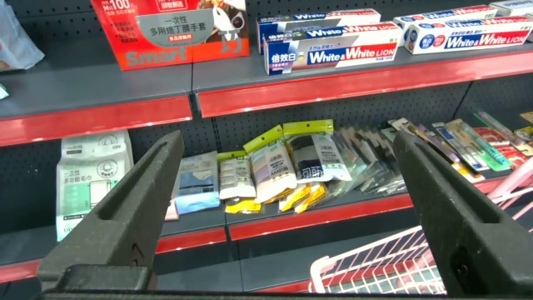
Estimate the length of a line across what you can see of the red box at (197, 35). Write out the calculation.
Real size ≈ 23.5 cm
Opposite edges: (106, 35), (247, 35)
Size in pixels = 247 − 106 = 141 px
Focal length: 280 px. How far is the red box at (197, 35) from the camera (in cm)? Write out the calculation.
Distance = focal length × real size ÷ size in pixels = 280 × 23.5 ÷ 141 = 46.7 cm
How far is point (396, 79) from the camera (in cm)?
47.6
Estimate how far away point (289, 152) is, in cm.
81.0
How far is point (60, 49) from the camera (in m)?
0.584
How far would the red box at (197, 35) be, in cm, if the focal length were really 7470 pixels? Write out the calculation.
Distance = focal length × real size ÷ size in pixels = 7470 × 23.5 ÷ 141 = 1245.0 cm
